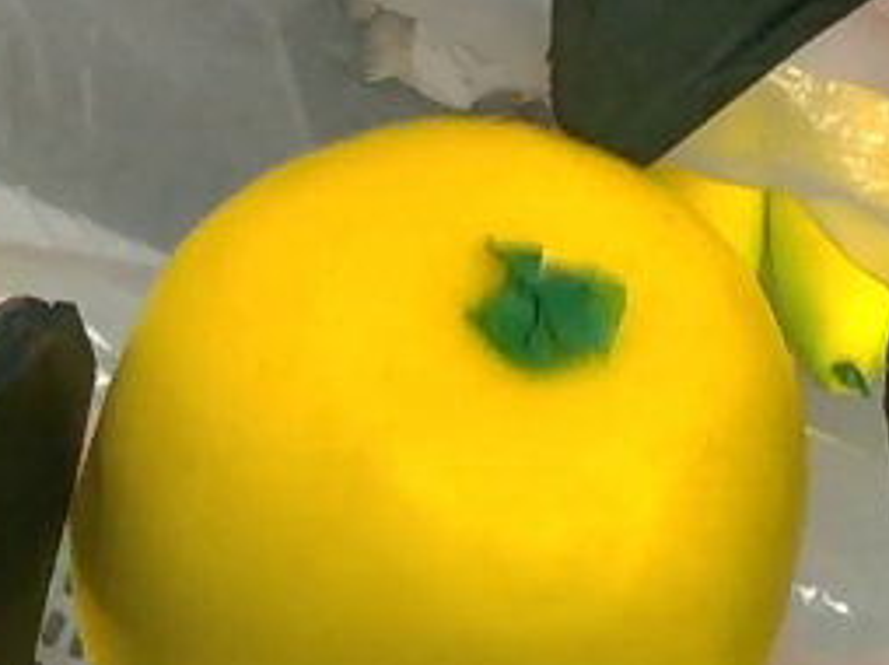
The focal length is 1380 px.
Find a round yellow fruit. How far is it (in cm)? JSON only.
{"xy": [446, 488], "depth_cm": 12.1}
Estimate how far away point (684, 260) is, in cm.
14.2
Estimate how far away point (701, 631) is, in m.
0.128
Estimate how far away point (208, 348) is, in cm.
13.0
